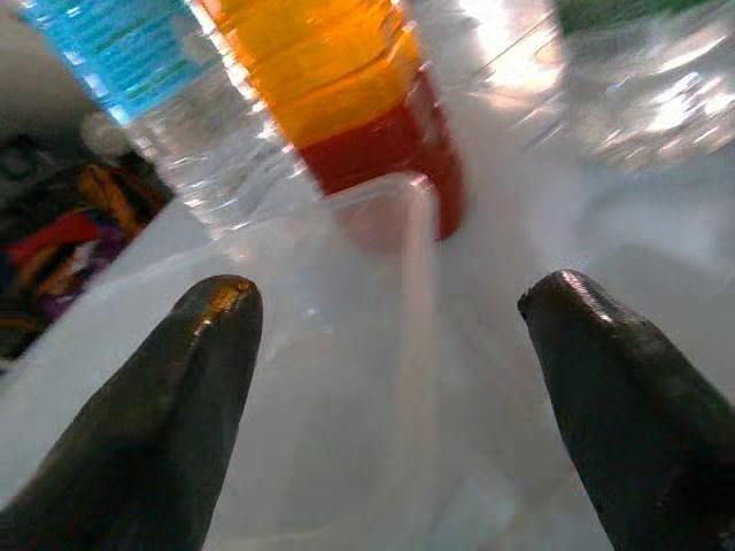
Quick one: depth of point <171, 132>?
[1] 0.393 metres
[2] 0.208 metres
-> 2
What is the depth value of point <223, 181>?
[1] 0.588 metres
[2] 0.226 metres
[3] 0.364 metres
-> 2
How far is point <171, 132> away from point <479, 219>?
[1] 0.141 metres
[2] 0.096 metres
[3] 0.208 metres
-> 1
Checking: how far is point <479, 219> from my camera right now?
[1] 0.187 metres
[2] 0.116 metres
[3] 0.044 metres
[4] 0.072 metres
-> 1
